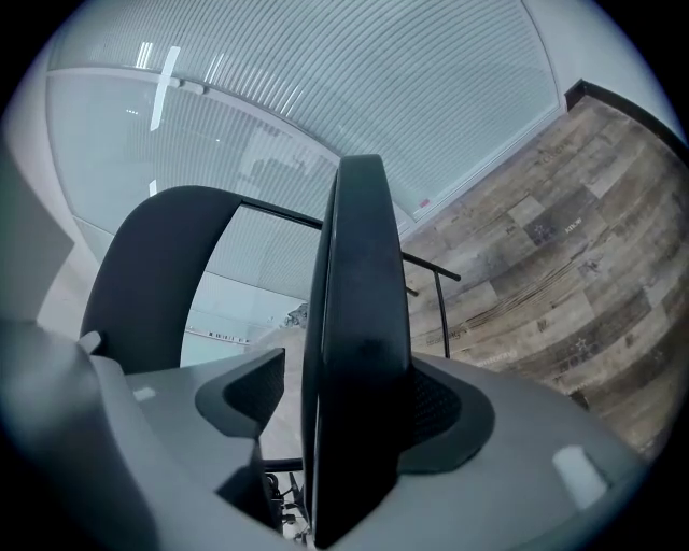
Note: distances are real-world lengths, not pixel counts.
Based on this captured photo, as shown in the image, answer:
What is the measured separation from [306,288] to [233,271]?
592 millimetres

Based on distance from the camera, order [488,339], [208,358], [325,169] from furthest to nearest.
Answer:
[208,358], [325,169], [488,339]

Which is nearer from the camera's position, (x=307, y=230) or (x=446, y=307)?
(x=446, y=307)

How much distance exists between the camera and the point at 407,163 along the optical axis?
0.570 metres

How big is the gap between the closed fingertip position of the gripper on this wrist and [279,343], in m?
2.171

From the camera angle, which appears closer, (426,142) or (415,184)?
(426,142)

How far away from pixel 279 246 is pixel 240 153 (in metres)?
0.536

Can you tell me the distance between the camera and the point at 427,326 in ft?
2.060

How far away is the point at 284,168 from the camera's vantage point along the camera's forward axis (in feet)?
1.843

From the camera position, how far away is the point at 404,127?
45.7cm

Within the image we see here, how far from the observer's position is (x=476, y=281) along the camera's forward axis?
52.4 centimetres

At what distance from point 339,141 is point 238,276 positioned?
114.4 centimetres

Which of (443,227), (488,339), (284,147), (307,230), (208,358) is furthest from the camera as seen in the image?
(208,358)

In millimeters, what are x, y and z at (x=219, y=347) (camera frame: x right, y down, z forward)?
(-3154, 1902, 3321)

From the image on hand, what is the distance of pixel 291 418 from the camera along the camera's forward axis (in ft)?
4.103

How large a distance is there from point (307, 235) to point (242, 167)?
45.3cm

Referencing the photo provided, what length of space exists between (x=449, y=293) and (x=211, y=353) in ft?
15.902

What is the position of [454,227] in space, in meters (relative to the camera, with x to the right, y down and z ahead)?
(0.518, -0.208, 0.658)

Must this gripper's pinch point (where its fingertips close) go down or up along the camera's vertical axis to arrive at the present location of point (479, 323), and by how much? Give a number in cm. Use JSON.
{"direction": "down", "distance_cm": 13.1}

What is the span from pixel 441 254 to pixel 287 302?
1372 millimetres

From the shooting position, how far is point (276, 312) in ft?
5.719

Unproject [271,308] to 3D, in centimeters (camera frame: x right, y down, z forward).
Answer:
(-76.7, 38.7, 163.7)

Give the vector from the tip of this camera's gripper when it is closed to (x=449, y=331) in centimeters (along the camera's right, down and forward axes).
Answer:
(41.9, 18.0, 44.1)

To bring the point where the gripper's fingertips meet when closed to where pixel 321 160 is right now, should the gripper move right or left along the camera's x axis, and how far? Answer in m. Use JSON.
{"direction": "left", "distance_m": 0.078}

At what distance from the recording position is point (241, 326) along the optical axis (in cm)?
222.5

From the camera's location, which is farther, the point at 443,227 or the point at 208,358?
the point at 208,358

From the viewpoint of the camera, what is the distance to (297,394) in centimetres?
130.2
